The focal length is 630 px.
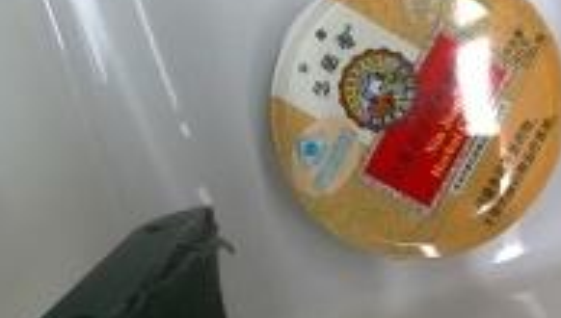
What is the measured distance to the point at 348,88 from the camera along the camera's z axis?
0.14 metres

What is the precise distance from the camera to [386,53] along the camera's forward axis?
143mm

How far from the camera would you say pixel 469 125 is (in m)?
0.14

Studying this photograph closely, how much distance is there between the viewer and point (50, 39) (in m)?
0.17

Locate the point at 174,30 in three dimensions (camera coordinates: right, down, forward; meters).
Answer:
(-0.025, -0.032, 0.166)

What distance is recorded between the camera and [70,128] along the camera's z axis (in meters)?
0.17

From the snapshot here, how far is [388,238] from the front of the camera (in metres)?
0.15

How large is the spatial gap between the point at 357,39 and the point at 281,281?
0.07m

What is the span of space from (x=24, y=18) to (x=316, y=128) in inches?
3.01

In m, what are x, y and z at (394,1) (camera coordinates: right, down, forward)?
(0.026, -0.035, 0.141)

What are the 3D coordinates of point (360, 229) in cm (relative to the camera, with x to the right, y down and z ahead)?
(1.9, 1.7, 14.8)

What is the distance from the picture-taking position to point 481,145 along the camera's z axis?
0.14 m

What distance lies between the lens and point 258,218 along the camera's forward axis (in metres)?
0.17

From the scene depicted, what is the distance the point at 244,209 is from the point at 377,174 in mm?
42

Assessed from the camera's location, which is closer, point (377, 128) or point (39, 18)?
point (377, 128)

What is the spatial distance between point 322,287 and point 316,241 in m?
0.01

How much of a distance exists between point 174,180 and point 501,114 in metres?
0.09

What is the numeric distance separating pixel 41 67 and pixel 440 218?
104 millimetres

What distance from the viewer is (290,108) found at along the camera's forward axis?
146 millimetres
